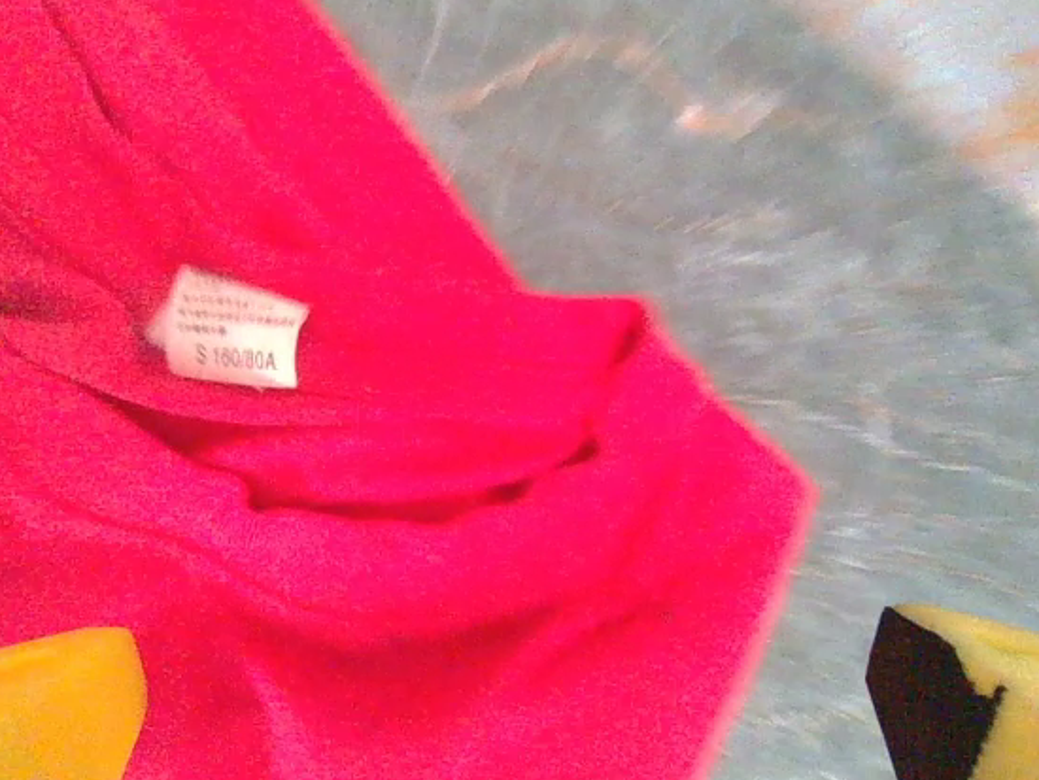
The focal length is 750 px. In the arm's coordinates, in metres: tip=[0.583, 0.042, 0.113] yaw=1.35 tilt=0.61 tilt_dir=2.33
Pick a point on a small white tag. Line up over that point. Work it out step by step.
Small white tag: at (223, 331)
Going straight down, the gripper lands at: (402, 560)
Gap right in the image ≈ -0.034 m
Gap up in the image ≈ 0.045 m
Image right, in the arm's axes = (cos(yaw), sin(yaw)) = (cos(1.35), sin(1.35)) = (0.219, 0.976)
Image up, in the arm's axes = (-sin(yaw), cos(yaw)) = (-0.976, 0.219)
Move = gap right × image right + gap up × image up = -0.034 × (0.219, 0.976) + 0.045 × (-0.976, 0.219) = (-0.051, -0.023) m
Goal = tip + move = (0.583, 0.042) + (-0.051, -0.023) = (0.532, 0.019) m
Distance to move = √((-0.051)² + (-0.023)²) = 0.056 m
Lined up before the move (within 0.02 m)? 0.056 ≥ 0.02, so no
